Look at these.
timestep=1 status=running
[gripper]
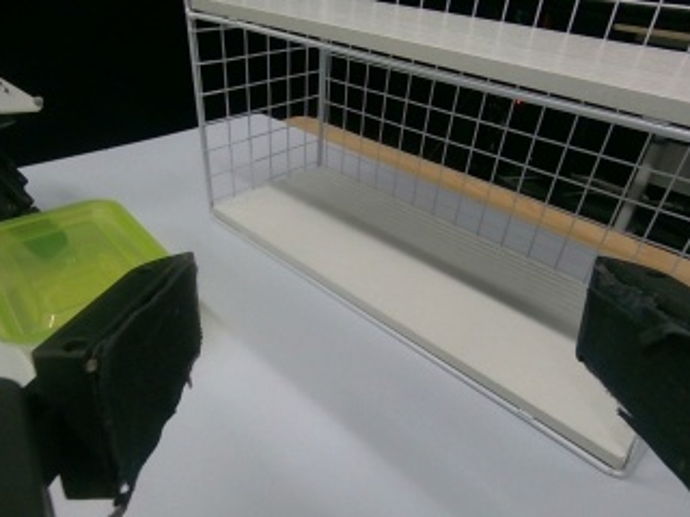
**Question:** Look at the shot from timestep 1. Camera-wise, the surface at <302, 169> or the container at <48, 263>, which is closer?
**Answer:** The container at <48, 263>.

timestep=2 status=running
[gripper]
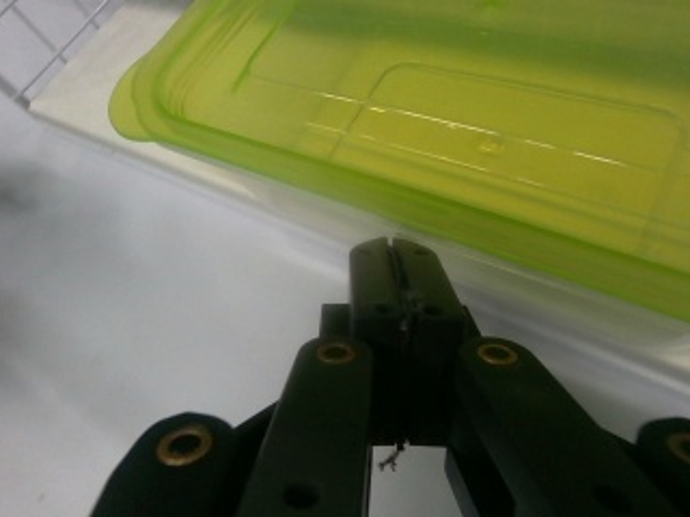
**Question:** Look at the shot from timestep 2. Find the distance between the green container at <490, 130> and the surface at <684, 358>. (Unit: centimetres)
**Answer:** Best guess: 8.5cm.

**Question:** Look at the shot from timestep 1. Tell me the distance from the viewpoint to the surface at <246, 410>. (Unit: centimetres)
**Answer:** Looks like 28.6cm.

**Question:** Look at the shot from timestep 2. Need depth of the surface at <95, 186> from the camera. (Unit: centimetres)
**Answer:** The depth is 19.9cm.

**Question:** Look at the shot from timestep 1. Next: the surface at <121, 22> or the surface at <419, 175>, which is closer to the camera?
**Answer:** The nearer one is the surface at <419, 175>.

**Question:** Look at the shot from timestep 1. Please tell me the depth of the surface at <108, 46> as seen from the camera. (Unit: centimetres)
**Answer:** About 76.9cm from the camera.

